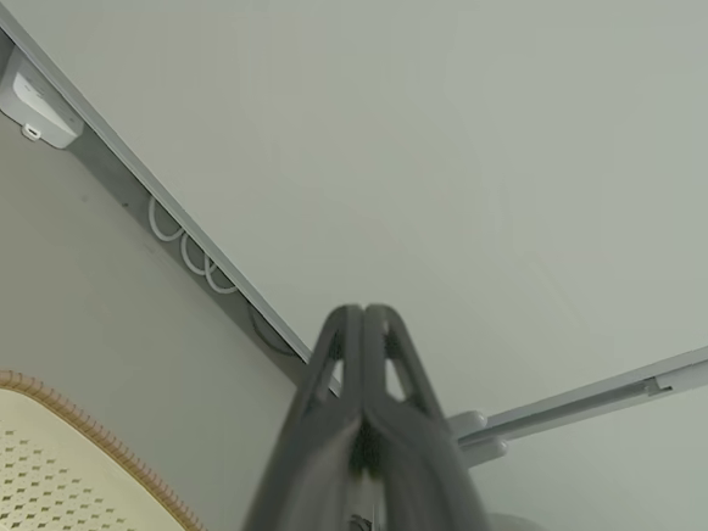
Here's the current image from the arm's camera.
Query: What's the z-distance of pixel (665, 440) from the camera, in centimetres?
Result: 90 centimetres
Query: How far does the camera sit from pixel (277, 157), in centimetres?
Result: 70 centimetres
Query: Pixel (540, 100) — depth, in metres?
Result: 0.62 metres
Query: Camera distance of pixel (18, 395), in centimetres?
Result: 40 centimetres
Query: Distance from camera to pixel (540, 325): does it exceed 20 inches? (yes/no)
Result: yes
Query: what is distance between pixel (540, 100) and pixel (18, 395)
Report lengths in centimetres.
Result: 54 centimetres
